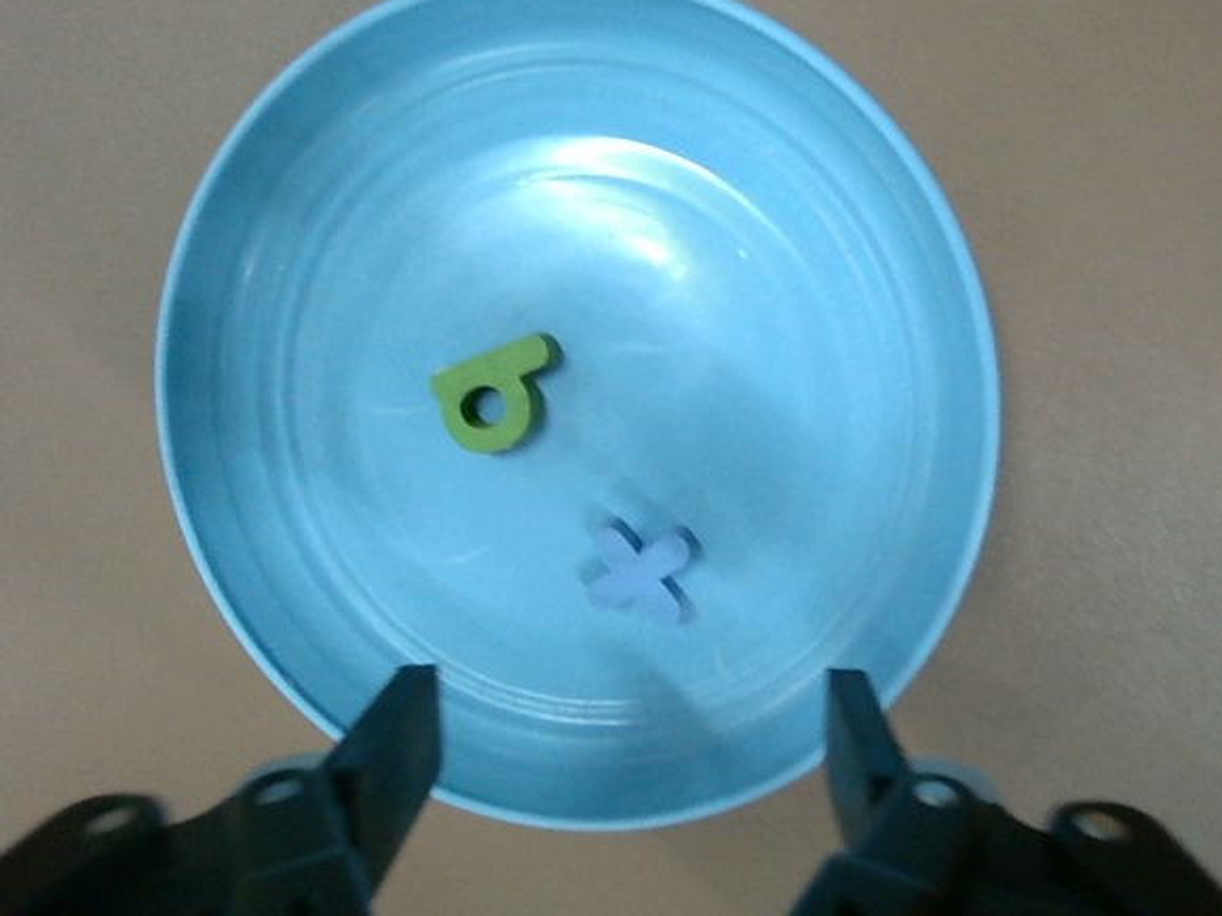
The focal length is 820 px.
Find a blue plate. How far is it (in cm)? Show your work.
Location: (929, 283)
Endpoints: (157, 396), (999, 396)
Apparent span = 999 - 157 = 842 px
Real span ~ 19.7 cm
Depth = focal length * real span / apparent span = 820 * 19.7 / 842 = 19.2 cm
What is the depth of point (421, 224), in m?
0.204
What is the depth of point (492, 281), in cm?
20.5
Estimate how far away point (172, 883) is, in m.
0.100
